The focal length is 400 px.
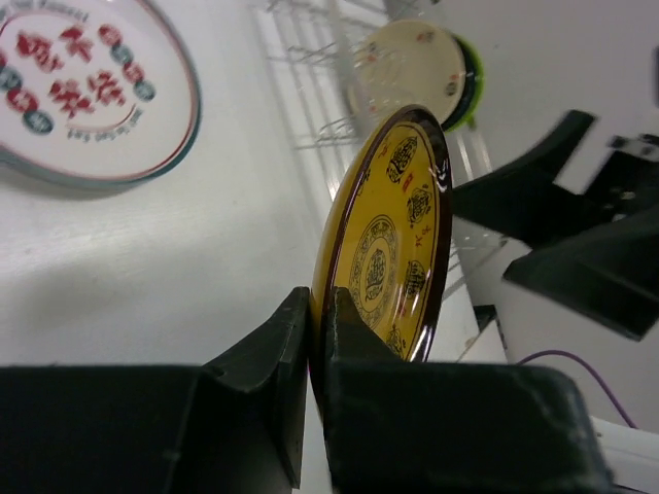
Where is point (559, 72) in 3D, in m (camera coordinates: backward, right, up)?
(-0.637, 0.364, 0.289)

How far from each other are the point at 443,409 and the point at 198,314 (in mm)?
322

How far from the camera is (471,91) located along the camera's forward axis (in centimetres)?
53.2

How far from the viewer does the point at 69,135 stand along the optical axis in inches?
10.38

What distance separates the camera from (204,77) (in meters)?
0.374

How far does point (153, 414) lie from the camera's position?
0.105 ft

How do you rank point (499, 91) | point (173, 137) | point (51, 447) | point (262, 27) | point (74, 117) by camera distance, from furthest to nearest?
1. point (499, 91)
2. point (262, 27)
3. point (173, 137)
4. point (74, 117)
5. point (51, 447)

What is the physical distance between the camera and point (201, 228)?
344 mm

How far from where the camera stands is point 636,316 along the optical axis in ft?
0.655

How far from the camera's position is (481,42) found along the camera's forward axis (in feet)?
2.271

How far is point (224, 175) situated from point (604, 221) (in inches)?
11.89

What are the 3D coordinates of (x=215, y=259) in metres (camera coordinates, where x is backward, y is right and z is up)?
(-0.350, -0.101, -0.006)

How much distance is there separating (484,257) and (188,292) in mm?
623

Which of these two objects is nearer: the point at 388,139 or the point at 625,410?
the point at 388,139

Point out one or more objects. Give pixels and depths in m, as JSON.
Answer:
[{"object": "white plate", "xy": [88, 87], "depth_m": 0.280}]

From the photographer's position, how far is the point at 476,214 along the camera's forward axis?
28.3 cm

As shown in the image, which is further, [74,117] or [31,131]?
[74,117]

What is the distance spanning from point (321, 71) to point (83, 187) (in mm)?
343
